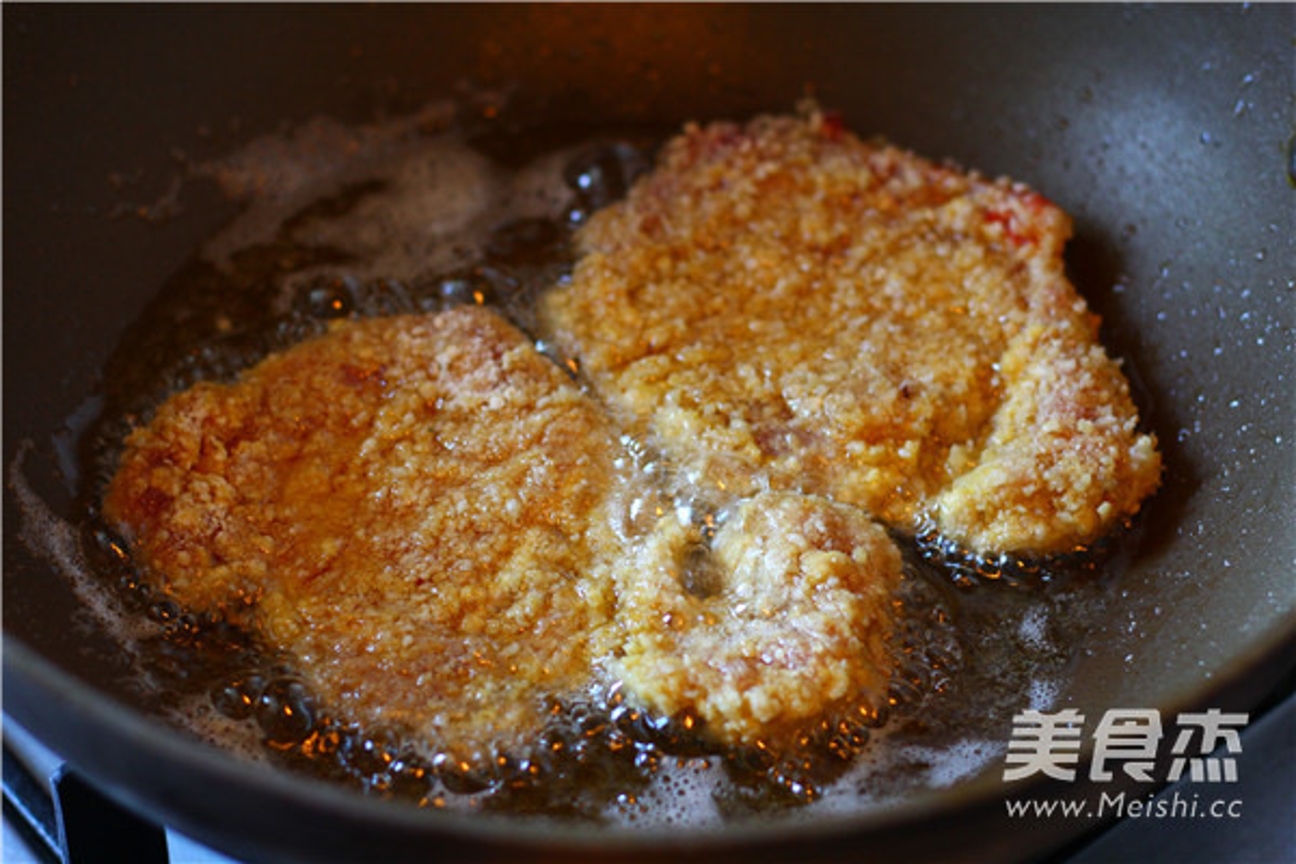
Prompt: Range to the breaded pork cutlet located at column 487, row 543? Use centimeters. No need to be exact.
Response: Roughly 34 cm.

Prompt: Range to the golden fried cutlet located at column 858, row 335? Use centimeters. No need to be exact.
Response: Roughly 37 cm.

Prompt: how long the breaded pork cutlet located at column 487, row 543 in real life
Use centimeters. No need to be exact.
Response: 14 cm, roughly.

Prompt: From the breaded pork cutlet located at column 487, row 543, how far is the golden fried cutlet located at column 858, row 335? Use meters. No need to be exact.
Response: Around 0.09 m, point to point.

